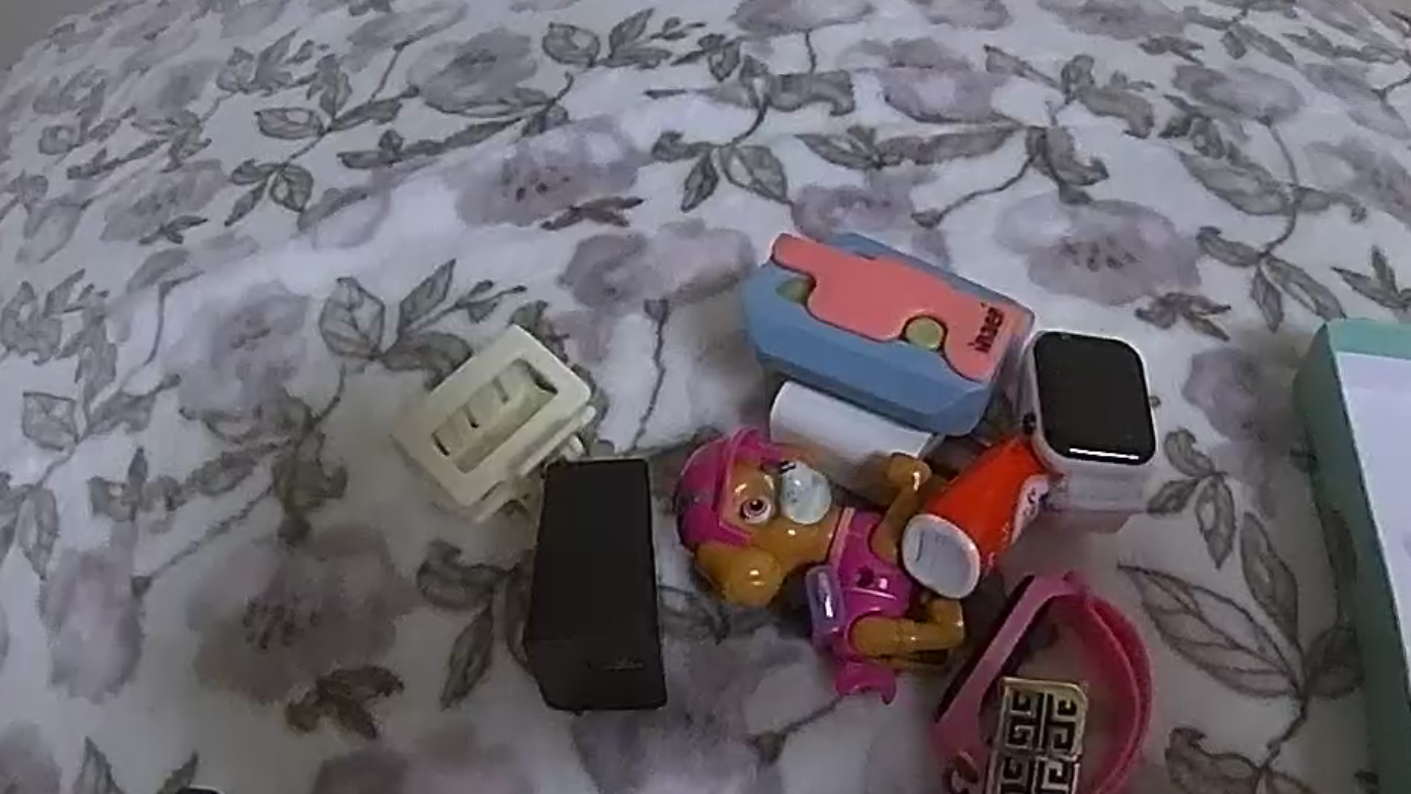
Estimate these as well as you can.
[request] Seen from the camera, does reaching the smartwatch from its left put the hand between the cream clip and the smartwatch?
A. yes B. no
[reply] A.
[request] Tap the cream clip on its right side, camera view. Does the cream clip end up closer or farther, relative to the patterned bar?
A. closer B. farther
[reply] B.
[request] To crop the patterned bar out of the photo while keeping the cream clip, which edge should you trim from: top or bottom?
A. bottom B. top
[reply] A.
[request] Sweeping your eyes across from the right edge, would the patterned bar be seen after or before the midpoint?
A. after B. before
[reply] B.
[request] A horizontal line sweeps up the photo from the bottom edge. Which of the cream clip or the patterned bar does it touch first?
A. the cream clip B. the patterned bar
[reply] B.
